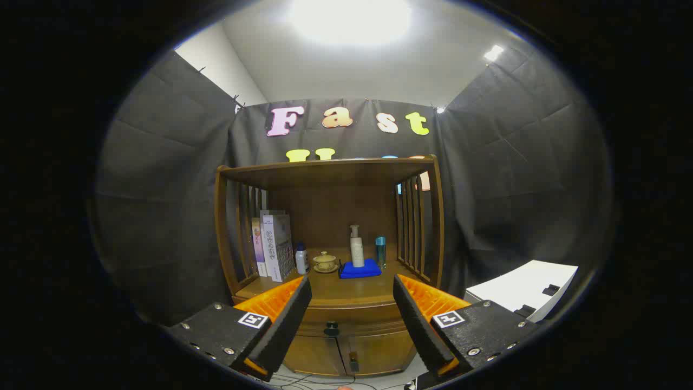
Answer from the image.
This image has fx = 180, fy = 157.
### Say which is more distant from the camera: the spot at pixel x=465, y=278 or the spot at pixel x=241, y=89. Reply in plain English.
The farther one is the spot at pixel x=241, y=89.

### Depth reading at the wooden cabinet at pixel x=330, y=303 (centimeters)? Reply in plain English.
Looks like 36.1 cm.

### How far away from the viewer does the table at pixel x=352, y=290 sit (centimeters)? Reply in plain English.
Roughly 43.8 cm.

